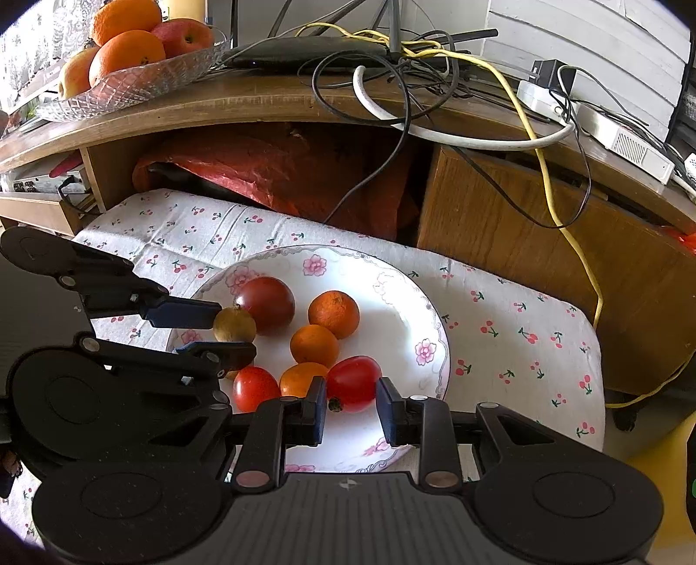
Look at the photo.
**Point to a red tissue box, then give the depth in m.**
Red tissue box not found

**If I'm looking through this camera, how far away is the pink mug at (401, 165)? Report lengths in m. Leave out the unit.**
Not in the image

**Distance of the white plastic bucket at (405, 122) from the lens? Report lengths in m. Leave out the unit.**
No white plastic bucket in view

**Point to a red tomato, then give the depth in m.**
(353, 383), 0.156 m

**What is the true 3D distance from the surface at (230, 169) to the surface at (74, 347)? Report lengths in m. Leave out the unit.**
0.290

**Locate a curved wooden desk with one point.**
(261, 100)

